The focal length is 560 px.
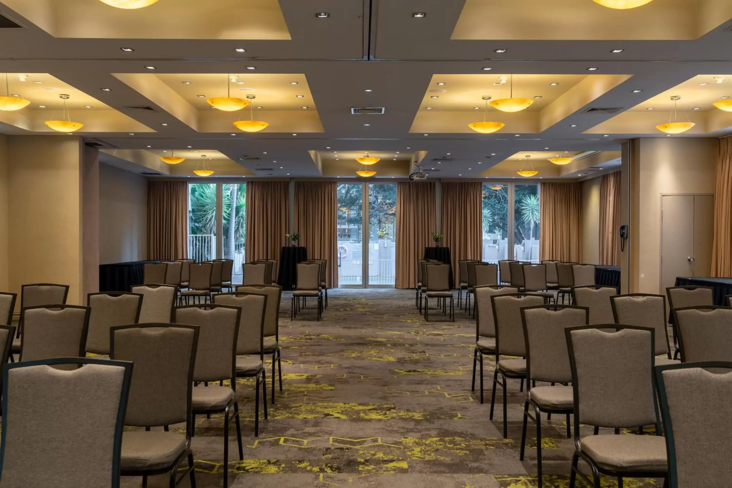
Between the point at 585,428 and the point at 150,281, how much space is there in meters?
7.71

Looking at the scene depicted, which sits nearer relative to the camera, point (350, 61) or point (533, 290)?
point (350, 61)

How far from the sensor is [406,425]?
4.41 m

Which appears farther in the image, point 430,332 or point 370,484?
point 430,332

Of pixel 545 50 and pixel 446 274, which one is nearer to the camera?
pixel 545 50

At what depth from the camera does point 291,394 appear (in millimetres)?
5309

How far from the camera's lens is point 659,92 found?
293 inches

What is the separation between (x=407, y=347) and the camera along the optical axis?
303 inches

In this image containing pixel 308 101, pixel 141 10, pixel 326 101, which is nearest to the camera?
pixel 141 10

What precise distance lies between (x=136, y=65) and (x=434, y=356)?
194 inches

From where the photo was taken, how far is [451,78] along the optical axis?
8000mm

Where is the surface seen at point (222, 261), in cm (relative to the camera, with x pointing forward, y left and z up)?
(1131, 292, -36)

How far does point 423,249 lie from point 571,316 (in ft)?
45.4

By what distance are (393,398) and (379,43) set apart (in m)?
3.42

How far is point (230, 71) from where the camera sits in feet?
21.2

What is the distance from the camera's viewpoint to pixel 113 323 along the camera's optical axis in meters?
4.64

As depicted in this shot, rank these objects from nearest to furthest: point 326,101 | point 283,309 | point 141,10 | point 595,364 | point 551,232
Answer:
point 595,364
point 141,10
point 326,101
point 283,309
point 551,232

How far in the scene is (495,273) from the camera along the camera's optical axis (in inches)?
406

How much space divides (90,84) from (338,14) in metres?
3.96

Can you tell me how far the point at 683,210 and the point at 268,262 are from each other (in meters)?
7.85

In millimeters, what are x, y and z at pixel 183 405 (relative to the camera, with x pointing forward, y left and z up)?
(2828, 927, -818)

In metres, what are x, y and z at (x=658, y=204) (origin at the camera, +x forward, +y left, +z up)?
(10.41, -5.47, 0.73)

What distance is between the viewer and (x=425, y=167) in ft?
48.2
